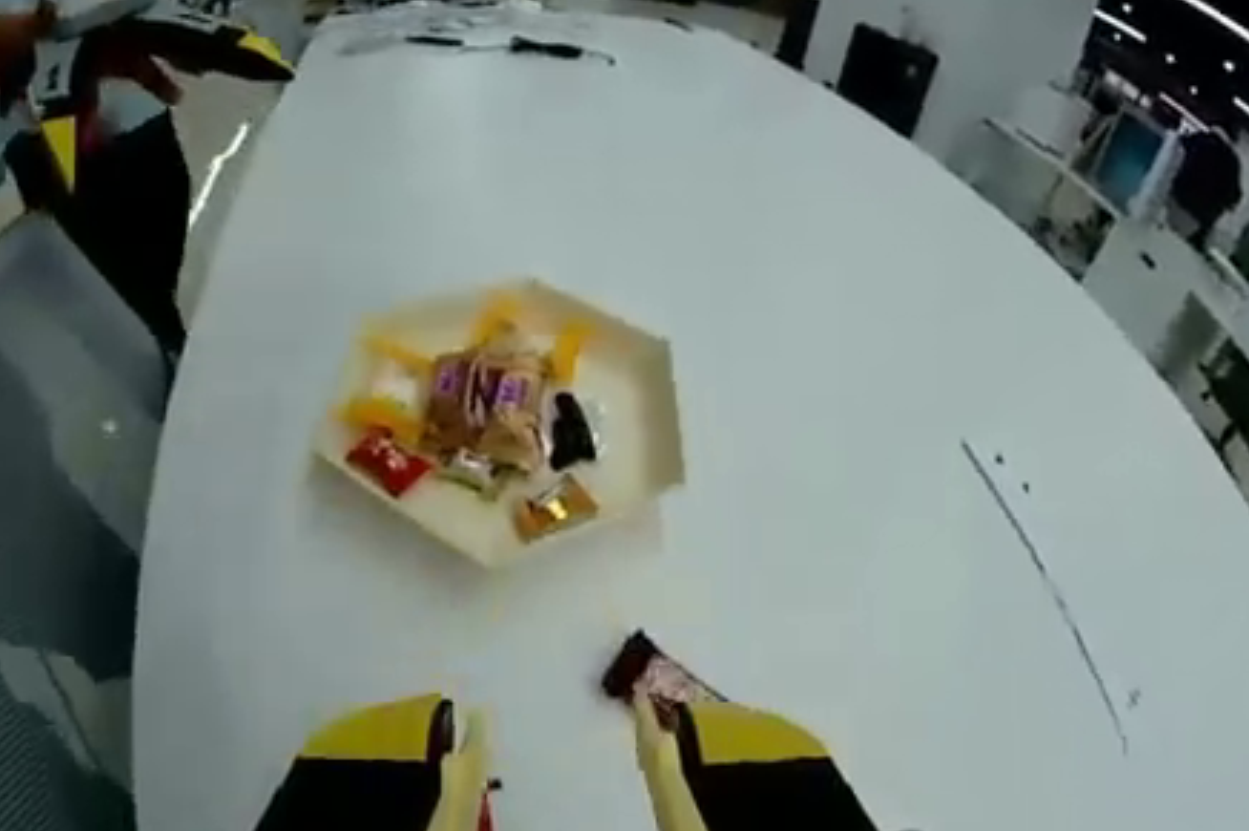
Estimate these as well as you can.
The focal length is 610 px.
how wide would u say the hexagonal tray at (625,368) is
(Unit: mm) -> About 205 millimeters.
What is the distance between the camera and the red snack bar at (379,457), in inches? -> About 12.4 inches.
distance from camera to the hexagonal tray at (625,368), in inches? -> About 15.7 inches.
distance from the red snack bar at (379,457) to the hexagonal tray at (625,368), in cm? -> About 17.2 centimeters.
